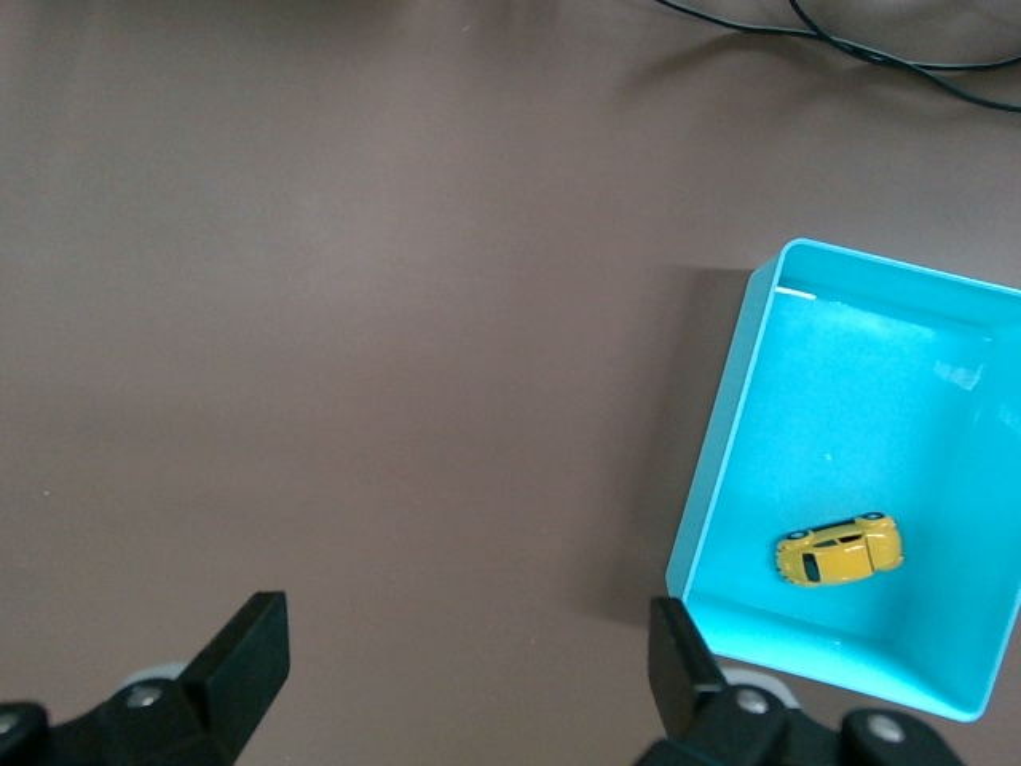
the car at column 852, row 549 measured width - 0.050 m
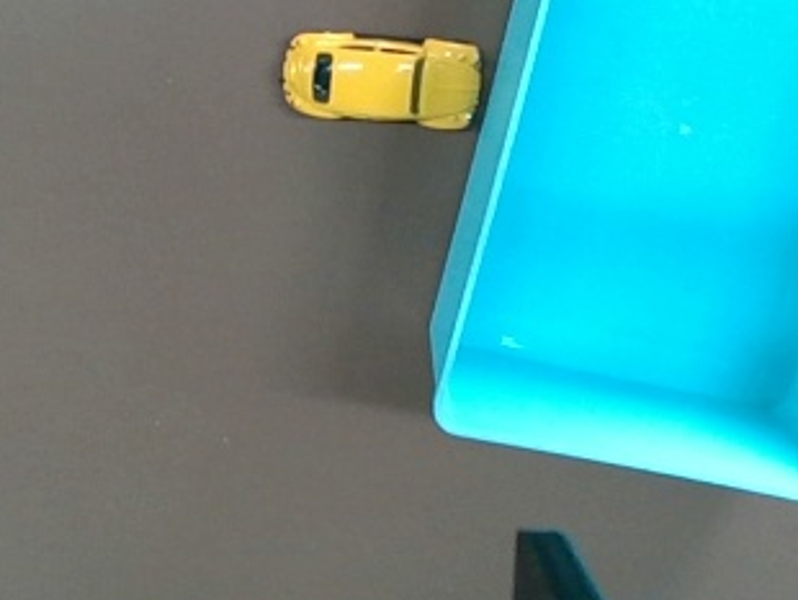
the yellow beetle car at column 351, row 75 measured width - 0.044 m
